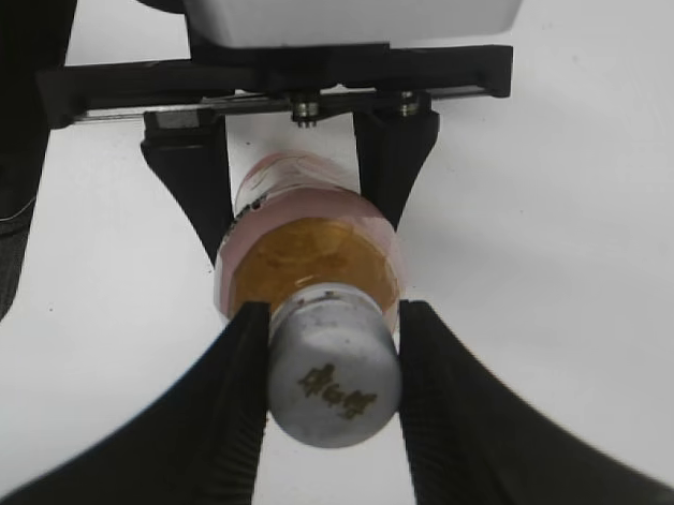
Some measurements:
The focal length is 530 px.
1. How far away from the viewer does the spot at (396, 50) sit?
~16cm
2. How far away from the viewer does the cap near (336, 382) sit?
~10cm
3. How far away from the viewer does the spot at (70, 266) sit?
~31cm
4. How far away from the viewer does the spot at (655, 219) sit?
~36cm
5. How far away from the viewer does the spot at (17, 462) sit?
~33cm
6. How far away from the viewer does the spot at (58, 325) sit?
~32cm
